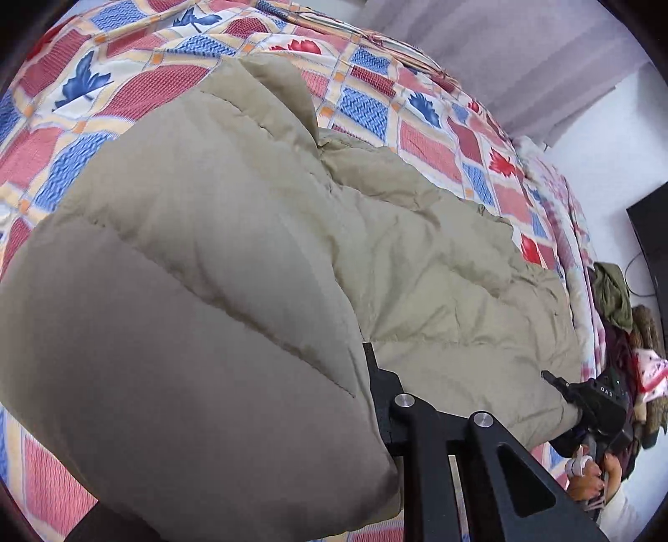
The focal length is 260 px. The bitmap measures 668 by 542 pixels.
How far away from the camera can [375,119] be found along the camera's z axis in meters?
0.370

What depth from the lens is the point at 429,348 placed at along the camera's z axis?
17.6cm

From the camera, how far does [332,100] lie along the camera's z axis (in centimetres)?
32.2

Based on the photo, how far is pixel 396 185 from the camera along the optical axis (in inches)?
8.58

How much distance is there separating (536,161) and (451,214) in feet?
3.300

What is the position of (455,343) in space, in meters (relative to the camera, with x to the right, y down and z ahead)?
(0.095, 0.047, 0.188)

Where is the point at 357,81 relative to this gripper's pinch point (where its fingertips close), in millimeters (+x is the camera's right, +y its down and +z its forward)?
(37, -396, 222)

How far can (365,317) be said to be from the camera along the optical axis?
0.508 feet

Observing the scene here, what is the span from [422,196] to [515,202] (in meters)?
0.474

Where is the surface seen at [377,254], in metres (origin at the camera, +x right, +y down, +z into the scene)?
(0.028, -0.021, 0.175)

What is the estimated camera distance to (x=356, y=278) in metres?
0.155

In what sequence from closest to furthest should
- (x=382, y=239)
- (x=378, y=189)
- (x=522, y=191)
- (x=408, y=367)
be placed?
(x=408, y=367) → (x=382, y=239) → (x=378, y=189) → (x=522, y=191)

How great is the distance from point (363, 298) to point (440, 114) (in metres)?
0.585

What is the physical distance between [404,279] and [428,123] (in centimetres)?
42.6

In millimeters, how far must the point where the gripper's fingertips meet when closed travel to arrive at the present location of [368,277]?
55

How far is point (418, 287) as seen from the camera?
183mm

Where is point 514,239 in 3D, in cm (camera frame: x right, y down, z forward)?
(37.7, -9.8, 44.6)

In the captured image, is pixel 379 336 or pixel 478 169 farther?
pixel 478 169

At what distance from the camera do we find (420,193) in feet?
0.732

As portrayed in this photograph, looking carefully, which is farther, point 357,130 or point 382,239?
point 357,130

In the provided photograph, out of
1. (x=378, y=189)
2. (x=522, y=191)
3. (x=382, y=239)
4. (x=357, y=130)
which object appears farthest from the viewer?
(x=522, y=191)

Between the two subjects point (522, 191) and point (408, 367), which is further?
point (522, 191)

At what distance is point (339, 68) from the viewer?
334mm

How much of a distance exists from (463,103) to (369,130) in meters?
0.577

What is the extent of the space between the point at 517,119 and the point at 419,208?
1.158m
